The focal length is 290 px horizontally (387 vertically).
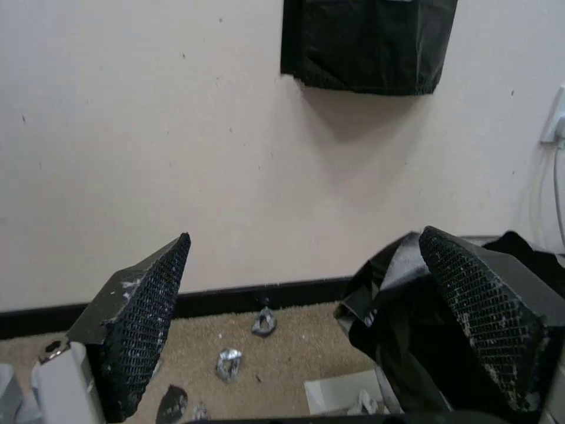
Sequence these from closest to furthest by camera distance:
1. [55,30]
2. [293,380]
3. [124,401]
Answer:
[124,401], [55,30], [293,380]

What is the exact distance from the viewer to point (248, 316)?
0.67 meters

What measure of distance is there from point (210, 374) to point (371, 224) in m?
0.41

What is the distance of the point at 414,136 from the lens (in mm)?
579

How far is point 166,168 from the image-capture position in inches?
20.89

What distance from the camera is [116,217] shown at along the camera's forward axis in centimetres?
55.0

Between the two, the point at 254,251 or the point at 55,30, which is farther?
the point at 254,251

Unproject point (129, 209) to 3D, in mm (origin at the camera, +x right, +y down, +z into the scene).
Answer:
(-292, -8, 549)

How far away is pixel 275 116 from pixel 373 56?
18.4 cm

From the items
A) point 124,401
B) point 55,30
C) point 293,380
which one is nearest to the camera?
point 124,401

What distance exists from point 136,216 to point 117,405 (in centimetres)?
52.9

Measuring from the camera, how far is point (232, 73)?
19.23 inches

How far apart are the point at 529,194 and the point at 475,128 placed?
23.2 centimetres

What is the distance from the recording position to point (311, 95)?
20.44 inches

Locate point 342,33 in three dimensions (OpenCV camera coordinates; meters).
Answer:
(0.093, -0.207, 0.434)

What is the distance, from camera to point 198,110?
0.50 metres

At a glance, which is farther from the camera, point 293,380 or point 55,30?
point 293,380

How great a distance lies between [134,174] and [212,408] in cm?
35.1

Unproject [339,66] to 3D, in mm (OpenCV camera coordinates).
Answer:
(90, -175, 449)

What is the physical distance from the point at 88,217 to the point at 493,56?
809 millimetres

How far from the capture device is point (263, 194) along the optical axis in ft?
1.90

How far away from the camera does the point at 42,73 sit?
44.7 cm
